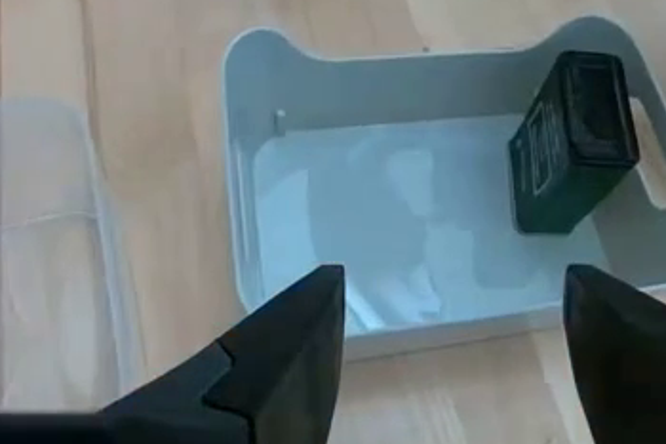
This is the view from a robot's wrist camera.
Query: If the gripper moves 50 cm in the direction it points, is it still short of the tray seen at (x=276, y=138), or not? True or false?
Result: false
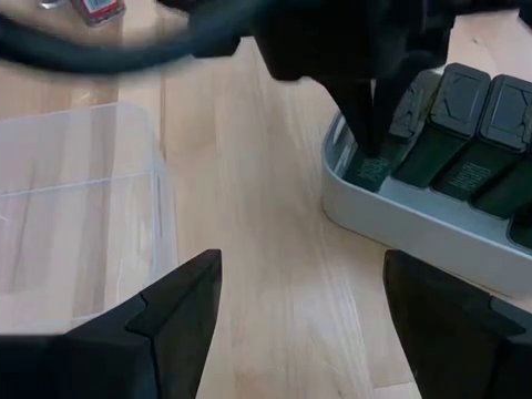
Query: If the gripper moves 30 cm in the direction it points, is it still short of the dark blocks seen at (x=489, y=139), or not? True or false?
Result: false
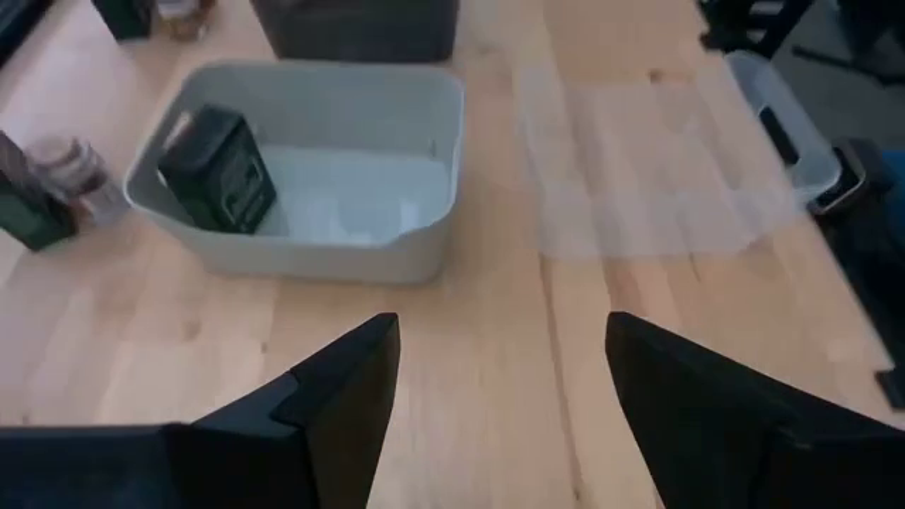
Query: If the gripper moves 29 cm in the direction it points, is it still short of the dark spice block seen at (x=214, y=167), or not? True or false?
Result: false
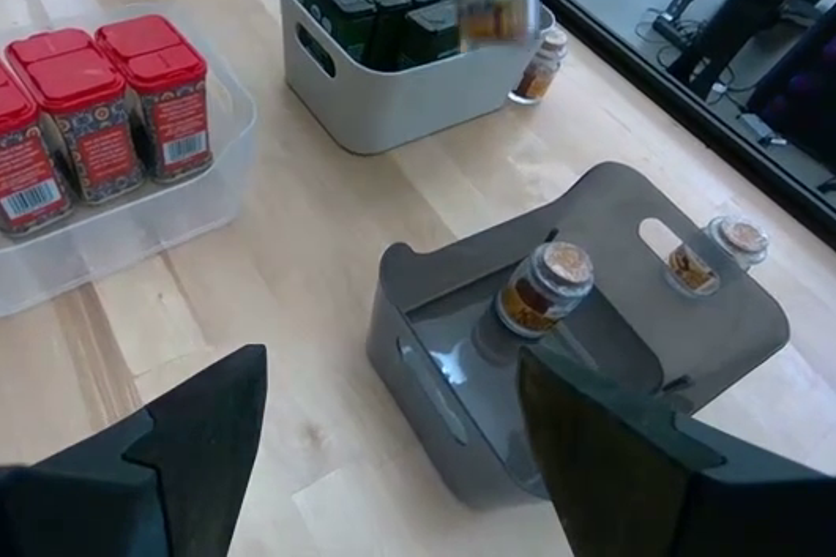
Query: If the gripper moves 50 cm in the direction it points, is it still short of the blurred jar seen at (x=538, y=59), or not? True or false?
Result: false
